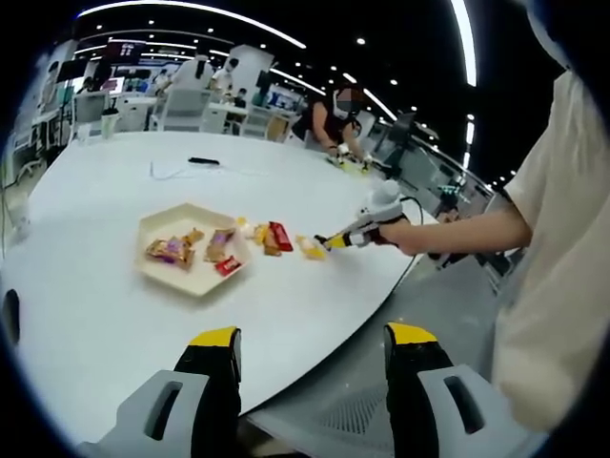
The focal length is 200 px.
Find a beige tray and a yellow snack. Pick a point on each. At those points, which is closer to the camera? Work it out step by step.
Beige tray: pixel (178, 219), depth ≈ 34.5 cm
Yellow snack: pixel (315, 252), depth ≈ 45.4 cm
Comparison: 34.5 < 45.4
Closer: beige tray
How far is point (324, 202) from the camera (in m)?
0.738
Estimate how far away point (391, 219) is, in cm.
38.2
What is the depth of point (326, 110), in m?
1.452
